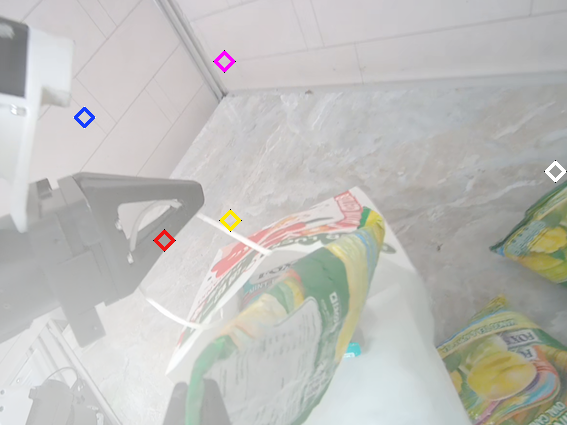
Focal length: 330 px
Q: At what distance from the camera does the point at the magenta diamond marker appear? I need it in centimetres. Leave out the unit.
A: 85.0
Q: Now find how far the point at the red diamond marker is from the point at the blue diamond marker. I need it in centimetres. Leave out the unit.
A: 63.4
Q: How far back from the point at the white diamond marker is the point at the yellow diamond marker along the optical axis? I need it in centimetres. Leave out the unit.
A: 14.4
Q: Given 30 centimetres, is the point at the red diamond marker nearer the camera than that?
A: Yes.
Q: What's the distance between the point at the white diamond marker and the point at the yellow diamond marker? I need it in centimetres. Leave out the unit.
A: 44.4
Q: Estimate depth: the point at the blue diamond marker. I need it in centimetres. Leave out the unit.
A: 65.2
